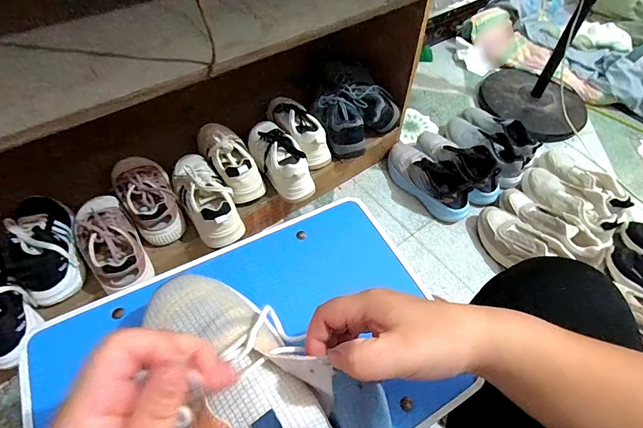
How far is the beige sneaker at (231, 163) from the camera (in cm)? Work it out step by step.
Opposite edges: (205, 124), (257, 199)
True size across the view ≈ 20.9 cm
Apparent size = √((257 − 205)² + (199 − 124)²) = 91 px
Focal length ≈ 360 px
Distance = focal length × true size / apparent size = 360 × 20.9 / 91 = 82.7 cm
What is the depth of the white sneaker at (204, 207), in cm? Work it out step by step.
Opposite edges: (184, 155), (231, 244)
True size across the view ≈ 21.1 cm
Apparent size = √((231 − 184)² + (244 − 155)²) = 101 px
Distance = focal length × true size / apparent size = 360 × 21.1 / 101 = 75.2 cm
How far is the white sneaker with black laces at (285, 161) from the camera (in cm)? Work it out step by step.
Opposite edges: (255, 125), (309, 196)
True size across the view ≈ 21.5 cm
Apparent size = √((309 − 255)² + (196 − 125)²) = 89 px
Distance = focal length × true size / apparent size = 360 × 21.5 / 89 = 87.0 cm
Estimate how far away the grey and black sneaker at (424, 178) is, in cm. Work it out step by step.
Opposite edges: (392, 147), (468, 212)
True size across the view ≈ 27.9 cm
Apparent size = √((468 − 392)² + (212 − 147)²) = 100 px
Distance = focal length × true size / apparent size = 360 × 27.9 / 100 = 100.4 cm
